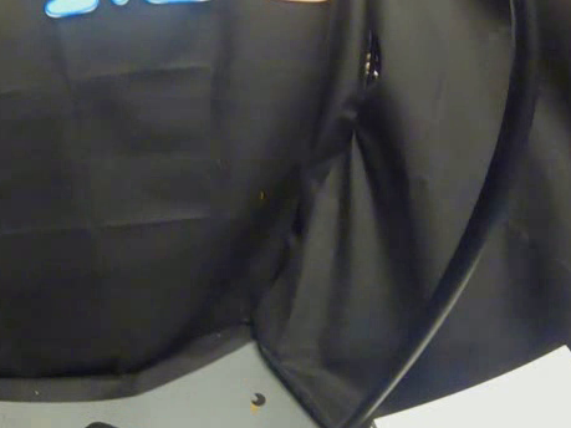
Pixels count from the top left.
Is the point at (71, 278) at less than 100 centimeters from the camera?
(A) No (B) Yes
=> B
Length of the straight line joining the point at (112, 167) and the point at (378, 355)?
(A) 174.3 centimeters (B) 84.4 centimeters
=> B
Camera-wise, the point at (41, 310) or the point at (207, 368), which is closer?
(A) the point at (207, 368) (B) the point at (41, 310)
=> B
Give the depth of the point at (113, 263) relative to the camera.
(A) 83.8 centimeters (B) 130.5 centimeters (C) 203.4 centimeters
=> A
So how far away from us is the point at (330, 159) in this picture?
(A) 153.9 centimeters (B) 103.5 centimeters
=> B
